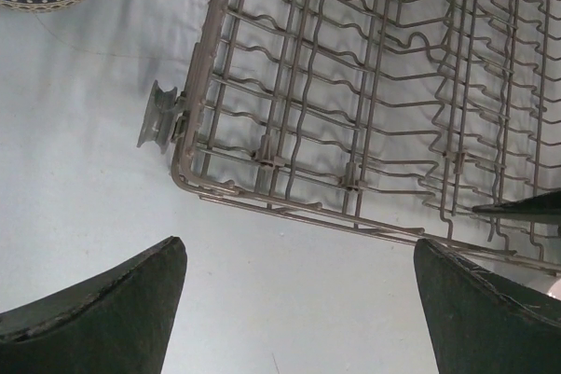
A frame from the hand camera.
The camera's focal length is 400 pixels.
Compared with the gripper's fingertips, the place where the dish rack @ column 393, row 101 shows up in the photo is higher.
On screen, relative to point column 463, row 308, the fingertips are higher.
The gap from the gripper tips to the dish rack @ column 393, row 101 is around 293 millimetres.
